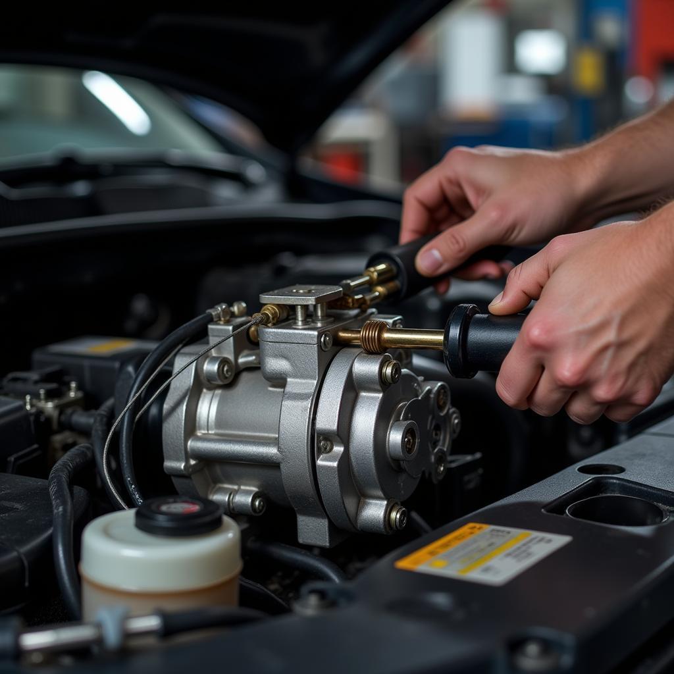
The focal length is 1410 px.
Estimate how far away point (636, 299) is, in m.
0.930
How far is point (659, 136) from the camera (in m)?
1.333
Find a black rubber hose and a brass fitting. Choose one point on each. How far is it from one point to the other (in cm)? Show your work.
Black rubber hose: at (137, 385), depth ≈ 101.3 cm
Brass fitting: at (390, 337), depth ≈ 97.1 cm
Gap across the image ≈ 18.4 cm
Depth gap = 101.3 - 97.1 = 4.2 cm
Distance = √(gap across the image² + depth gap²) = √(18.4² + 4.2²) = 18.9 cm
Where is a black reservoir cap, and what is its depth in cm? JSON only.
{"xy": [178, 515], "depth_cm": 83.2}
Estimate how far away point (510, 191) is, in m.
1.264
